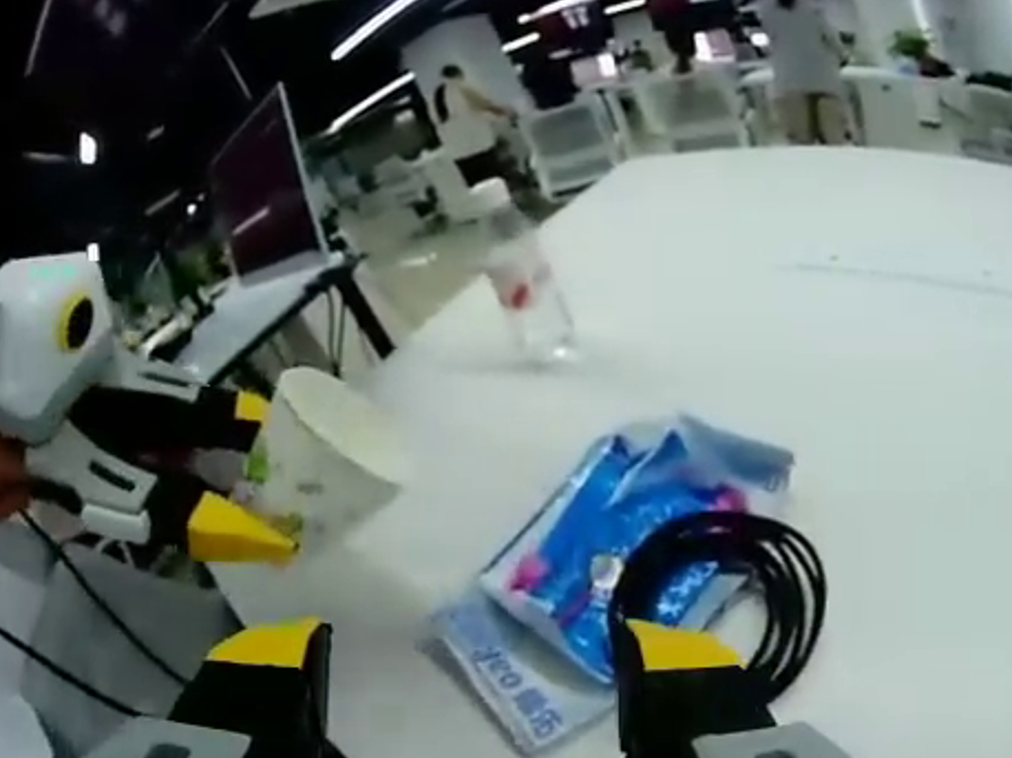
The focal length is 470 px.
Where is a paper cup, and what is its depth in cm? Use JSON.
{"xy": [330, 460], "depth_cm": 18.0}
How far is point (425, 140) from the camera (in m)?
4.127
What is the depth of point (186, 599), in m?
0.344
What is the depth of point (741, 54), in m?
2.053
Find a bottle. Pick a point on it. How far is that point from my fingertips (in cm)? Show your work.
Where the fingertips would meet: at (499, 596), depth: about 12.8 cm
Bottle: at (515, 264), depth: about 38.7 cm
Ahead = object depth - fingertip depth = 38.7 - 12.8 = 25.9 cm
Right of the fingertips: about 3.6 cm
Down from the fingertips: about -17.7 cm
Straight-line distance = sqrt(ahead^2 + right^2 + down^2) = sqrt(25.9^2 + 3.6^2 + (-17.7)^2) = 31.6 cm
